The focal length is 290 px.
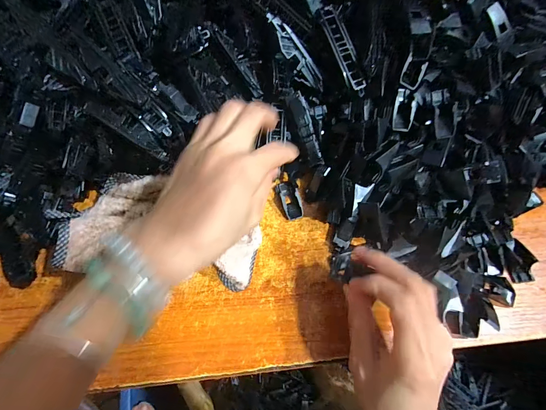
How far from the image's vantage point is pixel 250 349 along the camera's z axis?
24.6 centimetres

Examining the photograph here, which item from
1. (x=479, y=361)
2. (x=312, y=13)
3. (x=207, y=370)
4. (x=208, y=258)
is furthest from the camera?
(x=479, y=361)

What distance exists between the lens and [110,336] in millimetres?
173

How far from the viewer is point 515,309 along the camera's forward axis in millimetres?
263

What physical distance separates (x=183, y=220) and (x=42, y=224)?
16.8cm

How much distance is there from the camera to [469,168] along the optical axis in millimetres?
265

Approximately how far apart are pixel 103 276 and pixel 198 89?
7.09 inches

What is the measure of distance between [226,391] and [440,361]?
542 millimetres

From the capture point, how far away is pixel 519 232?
11.62 inches

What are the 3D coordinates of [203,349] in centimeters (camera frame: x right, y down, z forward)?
(-5.9, 12.1, 24.4)

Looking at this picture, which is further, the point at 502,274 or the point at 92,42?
the point at 502,274

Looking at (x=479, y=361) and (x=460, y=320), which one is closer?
(x=460, y=320)

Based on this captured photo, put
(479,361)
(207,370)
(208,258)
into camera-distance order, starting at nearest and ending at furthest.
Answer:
(208,258) → (207,370) → (479,361)

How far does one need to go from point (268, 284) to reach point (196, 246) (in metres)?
0.11

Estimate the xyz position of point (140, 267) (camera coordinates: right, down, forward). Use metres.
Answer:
(-0.077, 0.036, 0.167)

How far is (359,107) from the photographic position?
0.27 meters

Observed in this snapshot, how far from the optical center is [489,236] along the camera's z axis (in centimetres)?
27.9

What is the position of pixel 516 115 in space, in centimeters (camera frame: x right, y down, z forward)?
(22.8, -8.4, 27.6)

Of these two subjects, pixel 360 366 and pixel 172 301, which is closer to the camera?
pixel 360 366

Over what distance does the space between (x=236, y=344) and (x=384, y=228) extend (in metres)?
0.16

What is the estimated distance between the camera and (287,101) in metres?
0.28

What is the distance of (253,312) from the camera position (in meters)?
0.26

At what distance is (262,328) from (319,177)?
0.493 feet
